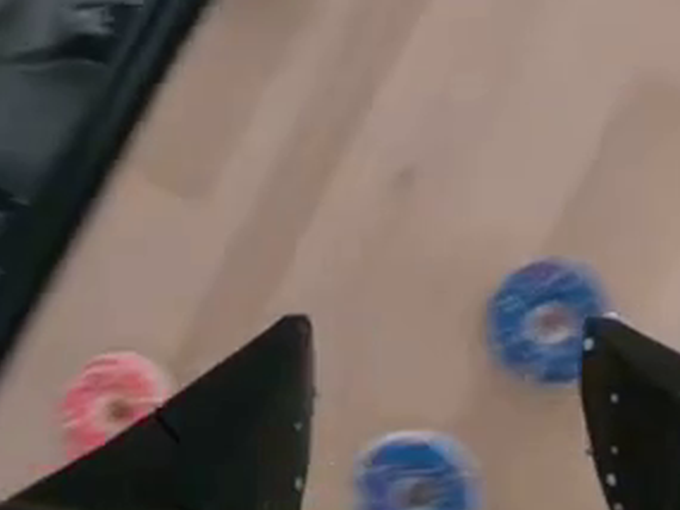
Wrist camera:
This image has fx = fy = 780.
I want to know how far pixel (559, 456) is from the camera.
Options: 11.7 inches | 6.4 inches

11.7 inches

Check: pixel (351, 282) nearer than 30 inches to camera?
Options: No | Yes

Yes

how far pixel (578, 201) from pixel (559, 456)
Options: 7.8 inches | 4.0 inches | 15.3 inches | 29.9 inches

4.0 inches

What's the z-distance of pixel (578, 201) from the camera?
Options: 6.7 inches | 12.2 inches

12.2 inches

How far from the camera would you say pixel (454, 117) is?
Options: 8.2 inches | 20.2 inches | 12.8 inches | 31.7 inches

12.8 inches

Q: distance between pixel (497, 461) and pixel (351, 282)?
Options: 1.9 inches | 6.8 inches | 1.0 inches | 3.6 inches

3.6 inches

